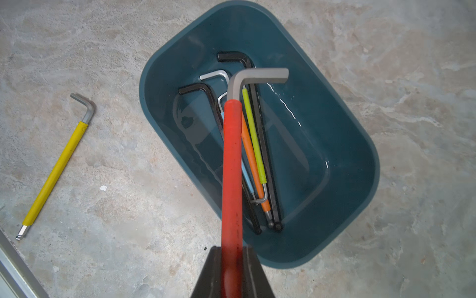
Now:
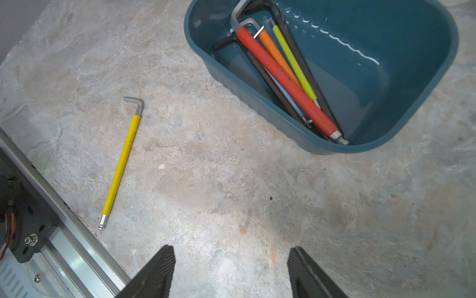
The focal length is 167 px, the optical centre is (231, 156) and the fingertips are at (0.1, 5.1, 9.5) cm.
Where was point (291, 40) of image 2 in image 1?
[257, 108]
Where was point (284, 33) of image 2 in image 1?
[253, 99]
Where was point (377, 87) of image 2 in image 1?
[320, 182]
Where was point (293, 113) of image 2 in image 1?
[244, 186]
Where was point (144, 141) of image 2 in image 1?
[88, 153]
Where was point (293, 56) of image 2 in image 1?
[255, 125]
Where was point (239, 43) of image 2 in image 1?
[207, 93]
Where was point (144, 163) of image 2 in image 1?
[83, 178]
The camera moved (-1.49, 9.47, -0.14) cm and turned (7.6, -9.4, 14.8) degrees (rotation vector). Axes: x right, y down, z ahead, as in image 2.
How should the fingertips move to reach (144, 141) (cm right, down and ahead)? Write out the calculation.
In image 1: (88, 153)
Lens distortion: small
Corrected for the turn = (88, 153) rotated by (-7.6, 9.4, -14.8) degrees = (134, 204)
Parallax in y = 204 − 141 = 63 px
Pixels from centre = 204 − 156 = 48 px
Depth = (focal length × move down − pixels from centre × move ahead) ÷ parallax = (167 × 9.47 − 48 × (-0.14)) ÷ 63 = (1581.49 − (-6.72)) ÷ 63 = 1588.21 ÷ 63 = 25.2 cm
Right of the camera = (x − centre x) × depth ÷ focal length = (144 − 231) × 25.2 ÷ 167 = -13.1 cm
Down from the camera = (y − centre y) × depth ÷ focal length = (141 − 156) × 25.2 ÷ 167 = -2.3 cm
From the fingertips = (right, down, depth) − fingertips = (-13.1, -2.3, 25.2) − (0.1, 5.1, 9.5) = (-13.2, -7.4, 15.7) cm
Would the fingertips close on that exact spot? no
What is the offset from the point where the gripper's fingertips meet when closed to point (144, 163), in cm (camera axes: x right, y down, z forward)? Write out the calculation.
In image 1: (83, 178)
Lens distortion: small
Corrected for the turn = (83, 178) rotated by (-7.6, 9.4, -14.8) degrees = (133, 228)
Parallax in y = 228 − 163 = 65 px
Pixels from centre = 228 − 156 = 72 px
Depth = (focal length × move down − pixels from centre × move ahead) ÷ parallax = (167 × 9.47 − 72 × (-0.14)) ÷ 65 = (1581.49 − (-10.08)) ÷ 65 = 1591.57 ÷ 65 = 24.5 cm
Right of the camera = (x − centre x) × depth ÷ focal length = (144 − 231) × 24.5 ÷ 167 = -12.8 cm
Down from the camera = (y − centre y) × depth ÷ focal length = (163 − 156) × 24.5 ÷ 167 = 1.0 cm
From the fingertips = (right, down, depth) − fingertips = (-12.8, 1.0, 24.5) − (0.1, 5.1, 9.5) = (-12.9, -4.1, 15.0) cm
Would the fingertips close on that exact spot? no
